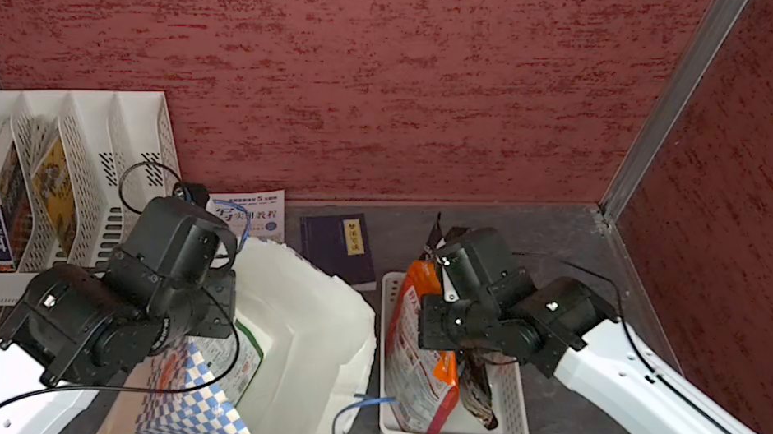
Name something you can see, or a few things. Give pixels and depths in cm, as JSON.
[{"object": "yellow magazine in rack", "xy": [52, 177], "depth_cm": 100.0}]
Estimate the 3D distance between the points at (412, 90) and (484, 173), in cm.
26.7
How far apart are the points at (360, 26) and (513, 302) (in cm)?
58.0
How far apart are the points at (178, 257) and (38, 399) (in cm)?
14.1
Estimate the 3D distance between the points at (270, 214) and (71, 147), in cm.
38.6
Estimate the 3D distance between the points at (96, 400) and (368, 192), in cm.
90.9
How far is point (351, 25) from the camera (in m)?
0.964
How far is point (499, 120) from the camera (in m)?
1.112
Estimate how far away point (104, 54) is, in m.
1.009
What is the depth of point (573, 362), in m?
0.508
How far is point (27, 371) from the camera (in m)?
0.397
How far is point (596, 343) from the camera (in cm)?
50.6
